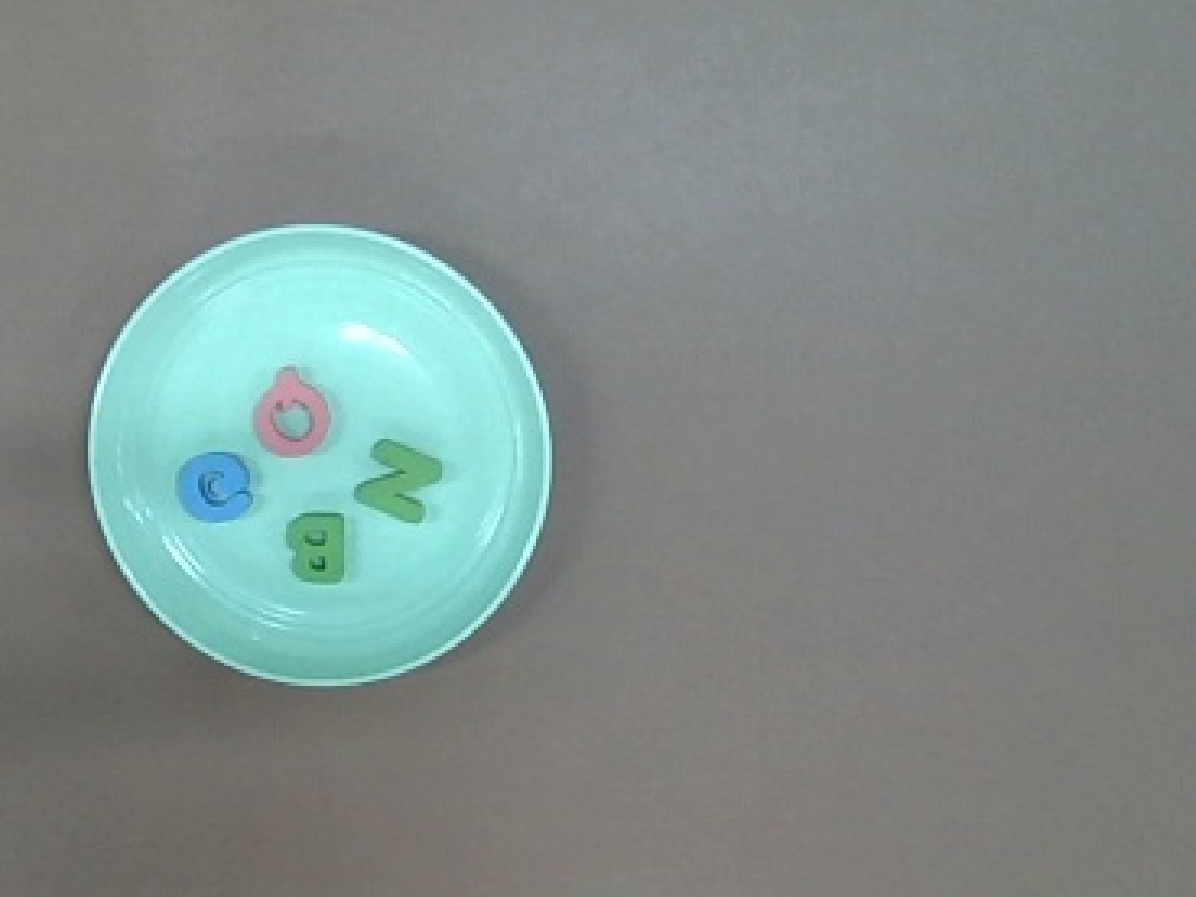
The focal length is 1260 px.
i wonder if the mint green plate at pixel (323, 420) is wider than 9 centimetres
Yes.

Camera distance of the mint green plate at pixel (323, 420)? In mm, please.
554

